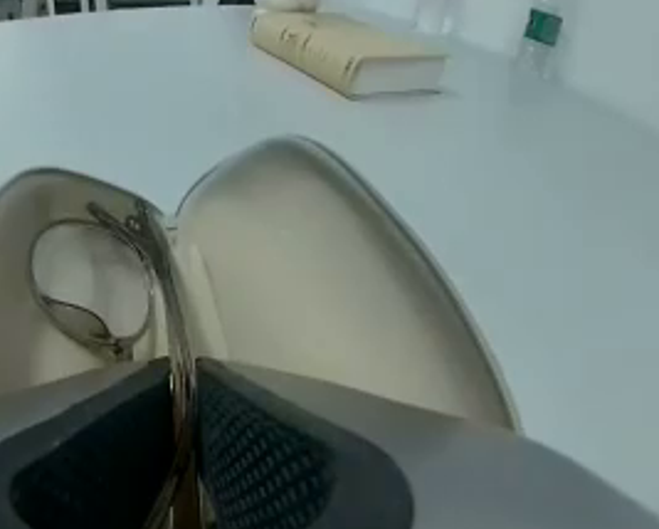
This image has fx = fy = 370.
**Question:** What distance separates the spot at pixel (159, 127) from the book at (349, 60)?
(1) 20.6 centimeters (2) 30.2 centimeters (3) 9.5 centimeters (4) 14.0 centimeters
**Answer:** 1

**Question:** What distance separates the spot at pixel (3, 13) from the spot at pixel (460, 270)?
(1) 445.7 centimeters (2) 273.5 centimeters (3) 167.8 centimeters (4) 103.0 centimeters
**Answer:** 1

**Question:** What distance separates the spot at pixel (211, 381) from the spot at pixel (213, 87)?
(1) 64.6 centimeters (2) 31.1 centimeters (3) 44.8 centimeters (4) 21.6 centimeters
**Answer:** 2

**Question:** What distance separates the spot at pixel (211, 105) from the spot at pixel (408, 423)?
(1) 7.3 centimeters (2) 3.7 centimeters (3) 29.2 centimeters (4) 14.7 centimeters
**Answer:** 3

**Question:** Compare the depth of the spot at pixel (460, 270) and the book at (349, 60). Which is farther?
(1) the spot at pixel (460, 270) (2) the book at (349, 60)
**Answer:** 2

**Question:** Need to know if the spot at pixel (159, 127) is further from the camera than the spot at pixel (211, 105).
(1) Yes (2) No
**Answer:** 2

